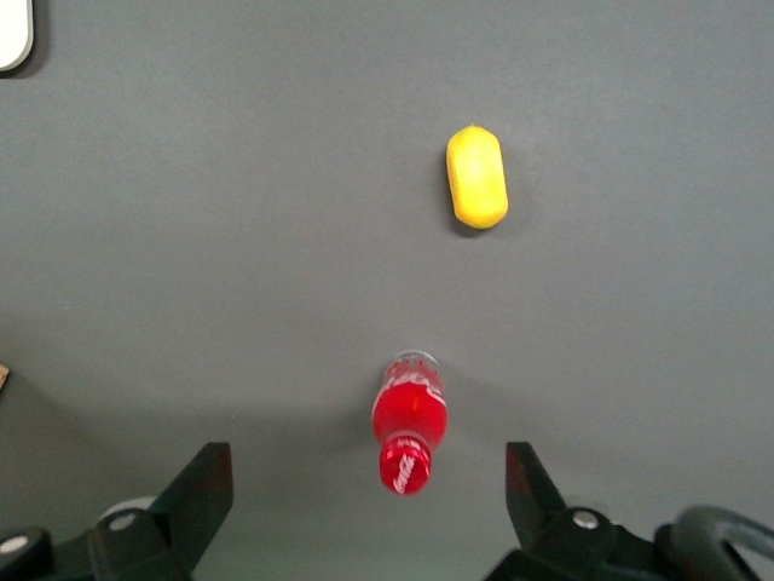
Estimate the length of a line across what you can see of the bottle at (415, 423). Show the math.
Real span: about 4.9 cm
Opposite edges: (373, 423), (446, 423)
Span in pixels = 446 - 373 = 73 px
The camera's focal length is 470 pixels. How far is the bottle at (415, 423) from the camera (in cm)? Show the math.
Distance = focal length * real span / span in pixels = 470 * 4.9 / 73 = 31.5 cm
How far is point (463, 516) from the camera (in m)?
0.437
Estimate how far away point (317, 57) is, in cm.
41.0
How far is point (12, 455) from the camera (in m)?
0.454
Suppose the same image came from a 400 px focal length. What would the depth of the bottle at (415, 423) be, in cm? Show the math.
Distance = focal length * real span / span in pixels = 400 * 4.9 / 73 = 26.8 cm
